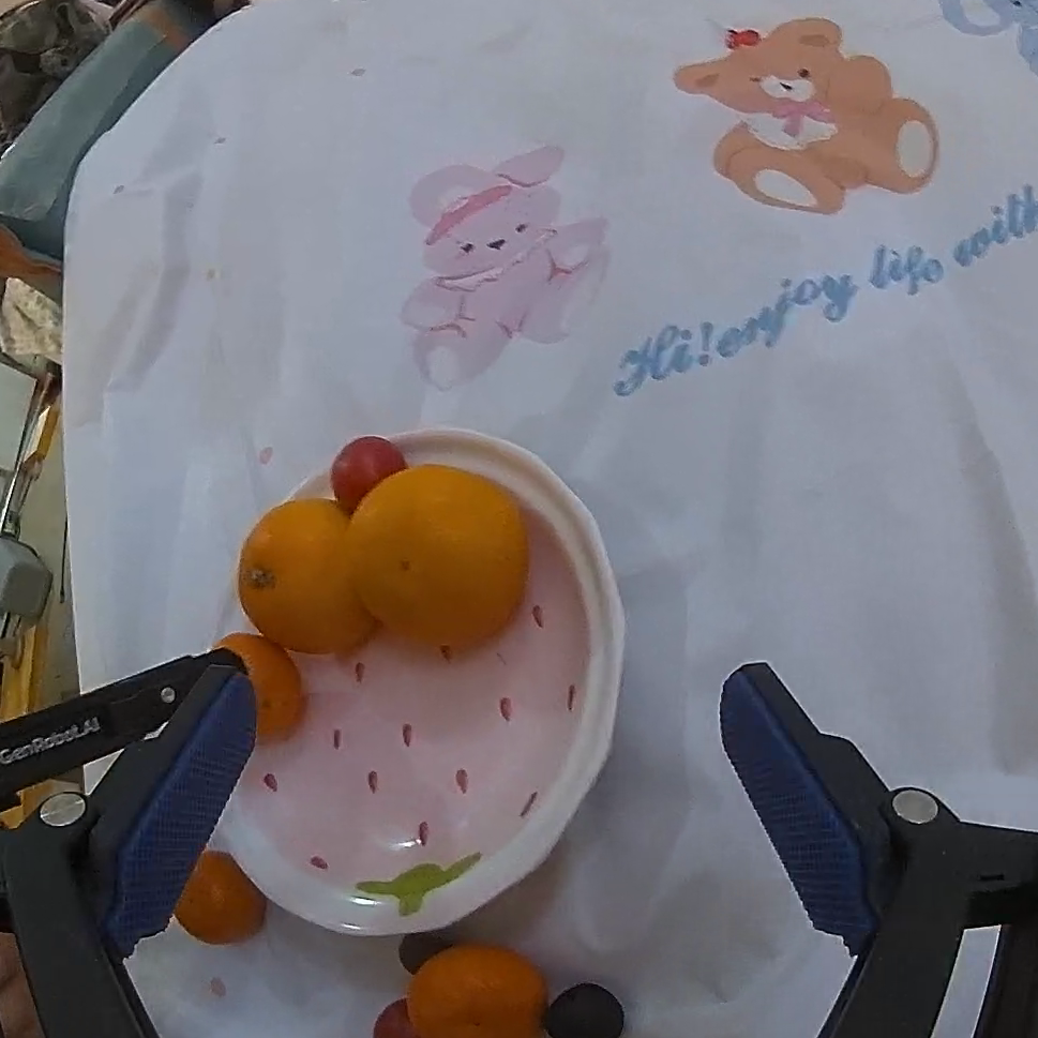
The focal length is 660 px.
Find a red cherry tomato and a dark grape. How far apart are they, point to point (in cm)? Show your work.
Red cherry tomato: at (367, 466), depth ≈ 25.2 cm
Dark grape: at (585, 1016), depth ≈ 15.3 cm
Difference across the image ≈ 18.5 cm
Depth difference = 25.2 - 15.3 = 9.9 cm
Total distance = √(difference across the image² + depth difference²) = √(18.5² + 9.9²) = 21.0 cm
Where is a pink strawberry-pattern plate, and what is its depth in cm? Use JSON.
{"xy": [590, 694], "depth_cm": 19.4}
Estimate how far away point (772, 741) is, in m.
0.090
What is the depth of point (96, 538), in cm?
38.3
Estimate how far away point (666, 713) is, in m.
0.187
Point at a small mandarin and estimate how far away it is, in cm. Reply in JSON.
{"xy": [271, 680], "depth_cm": 24.2}
